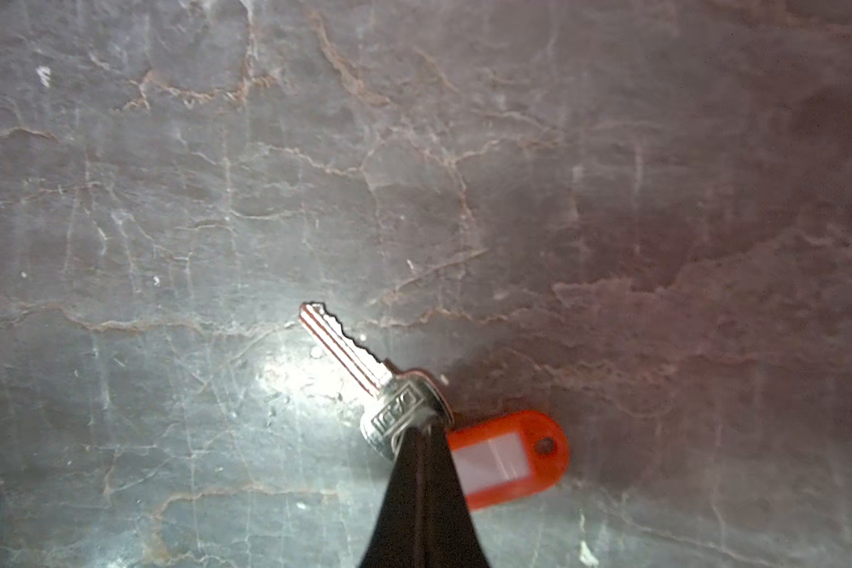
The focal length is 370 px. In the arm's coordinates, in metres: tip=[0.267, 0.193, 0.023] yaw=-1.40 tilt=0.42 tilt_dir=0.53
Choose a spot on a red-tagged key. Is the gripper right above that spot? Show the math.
Red-tagged key: pixel (513, 451)
Going straight down, the gripper lands at: (420, 419)
Offset right in the image ≈ 0.026 m
Offset up in the image ≈ -0.007 m
Image right, in the arm's axes = (cos(yaw), sin(yaw)) = (cos(-1.40), sin(-1.40)) = (0.170, -0.985)
Image up, in the arm's axes = (-sin(yaw), cos(yaw)) = (0.985, 0.170)
Move = offset right × image right + offset up × image up = 0.026 × (0.170, -0.985) + (-0.007) × (0.985, 0.170) = (-0.002, -0.027) m
Target = tip + move = (0.267, 0.193) + (-0.002, -0.027) = (0.265, 0.166) m
Length of the move = √((-0.002)² + (-0.027)²) = 0.027 m
Lined up (within 0.02 m)? 0.027 ≥ 0.02, so no
